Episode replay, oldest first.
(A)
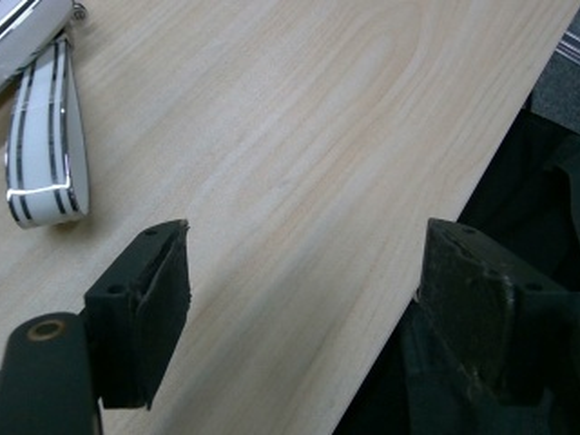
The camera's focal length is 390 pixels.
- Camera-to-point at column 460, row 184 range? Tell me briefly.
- 153 mm, roughly.
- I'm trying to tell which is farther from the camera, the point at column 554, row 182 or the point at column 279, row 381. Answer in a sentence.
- That's the point at column 554, row 182.
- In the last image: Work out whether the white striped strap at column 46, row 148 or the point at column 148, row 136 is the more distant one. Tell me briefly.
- The point at column 148, row 136, I'd say.
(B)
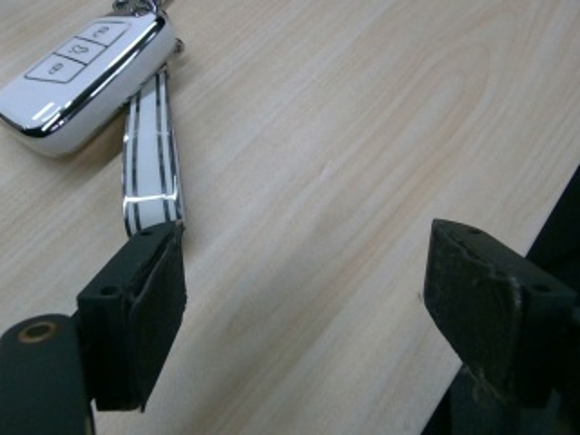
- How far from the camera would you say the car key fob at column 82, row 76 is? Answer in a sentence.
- I'd say 130 mm.
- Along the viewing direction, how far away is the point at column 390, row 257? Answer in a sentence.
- The depth is 147 mm.
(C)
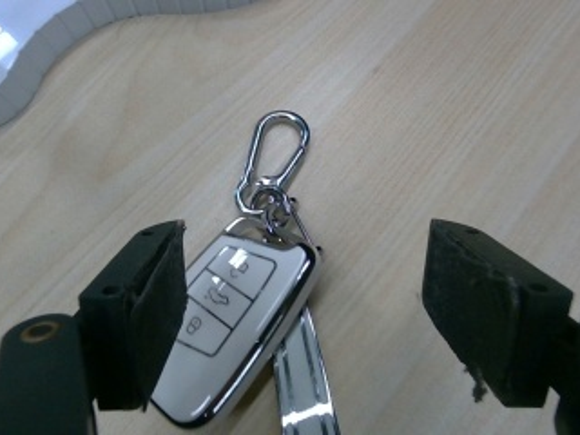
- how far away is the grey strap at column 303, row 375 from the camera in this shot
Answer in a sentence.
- That's 120 mm.
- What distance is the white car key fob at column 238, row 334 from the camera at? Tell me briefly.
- Depth: 115 mm.
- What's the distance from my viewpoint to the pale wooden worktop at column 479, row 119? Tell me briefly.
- Roughly 163 mm from the viewpoint.
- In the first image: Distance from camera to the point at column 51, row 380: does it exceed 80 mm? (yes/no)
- no
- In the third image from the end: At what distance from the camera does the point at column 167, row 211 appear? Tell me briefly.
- Close to 132 mm.
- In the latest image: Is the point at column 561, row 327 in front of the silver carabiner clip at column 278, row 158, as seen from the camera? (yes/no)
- yes
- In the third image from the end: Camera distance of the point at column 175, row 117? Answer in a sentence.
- It's about 144 mm away.
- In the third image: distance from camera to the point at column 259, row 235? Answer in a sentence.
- I'd say 146 mm.
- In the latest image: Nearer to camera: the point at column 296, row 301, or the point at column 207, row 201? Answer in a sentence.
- The point at column 296, row 301 is nearer.
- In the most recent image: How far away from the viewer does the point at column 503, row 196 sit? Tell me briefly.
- Looks like 154 mm.
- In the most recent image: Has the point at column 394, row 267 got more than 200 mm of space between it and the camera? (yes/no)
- no
